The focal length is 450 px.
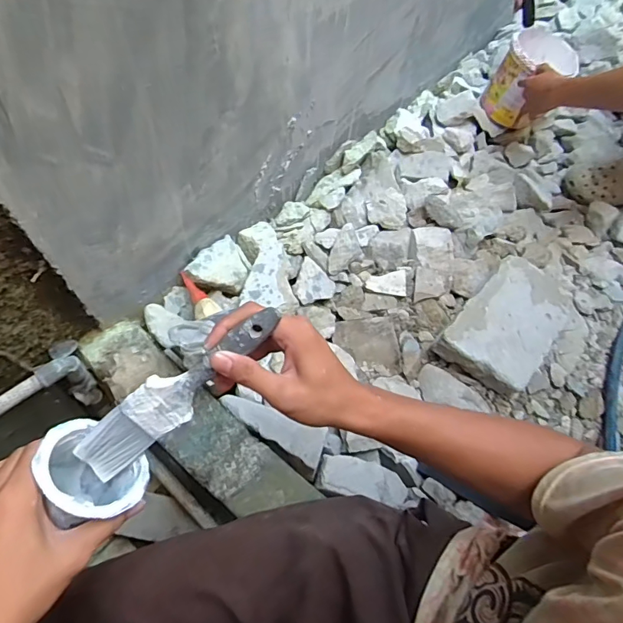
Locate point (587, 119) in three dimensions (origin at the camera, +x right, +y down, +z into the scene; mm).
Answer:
(741, -515, 1200)

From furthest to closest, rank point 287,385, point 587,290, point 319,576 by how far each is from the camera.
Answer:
1. point 587,290
2. point 319,576
3. point 287,385

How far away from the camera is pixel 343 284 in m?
0.872

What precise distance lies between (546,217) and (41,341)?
3.462ft

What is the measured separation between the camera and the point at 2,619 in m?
0.293

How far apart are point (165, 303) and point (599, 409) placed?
812mm

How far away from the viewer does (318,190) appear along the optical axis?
1001mm

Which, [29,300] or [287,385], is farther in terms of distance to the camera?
[29,300]

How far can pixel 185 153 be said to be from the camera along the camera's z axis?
644 mm

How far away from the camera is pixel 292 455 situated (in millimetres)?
699

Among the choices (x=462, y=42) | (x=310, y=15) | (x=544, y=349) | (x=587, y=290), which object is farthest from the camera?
(x=462, y=42)

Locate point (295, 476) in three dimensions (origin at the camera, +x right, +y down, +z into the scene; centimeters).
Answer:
(-2.4, 25.5, 69.0)

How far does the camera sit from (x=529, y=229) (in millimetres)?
1017

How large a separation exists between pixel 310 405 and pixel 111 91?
1.348 feet

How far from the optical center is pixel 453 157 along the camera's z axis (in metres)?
1.104

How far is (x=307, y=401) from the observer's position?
1.218ft

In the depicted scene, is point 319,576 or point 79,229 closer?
point 319,576

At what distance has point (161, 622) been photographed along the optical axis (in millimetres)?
495

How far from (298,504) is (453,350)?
35.8 cm

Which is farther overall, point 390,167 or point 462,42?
point 462,42

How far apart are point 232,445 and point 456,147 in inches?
35.02

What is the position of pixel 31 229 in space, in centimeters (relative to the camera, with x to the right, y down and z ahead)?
(-32.7, -9.6, 52.3)

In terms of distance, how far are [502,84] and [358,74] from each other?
41.4cm
